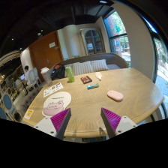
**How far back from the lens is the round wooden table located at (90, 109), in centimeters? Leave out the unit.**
32.3

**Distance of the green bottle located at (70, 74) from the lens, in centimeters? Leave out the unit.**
60.0

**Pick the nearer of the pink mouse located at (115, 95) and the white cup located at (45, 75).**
pink mouse

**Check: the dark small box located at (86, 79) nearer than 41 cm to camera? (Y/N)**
N

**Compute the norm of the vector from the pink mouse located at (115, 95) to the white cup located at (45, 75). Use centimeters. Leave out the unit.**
67.4

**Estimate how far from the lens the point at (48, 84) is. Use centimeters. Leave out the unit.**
67.2

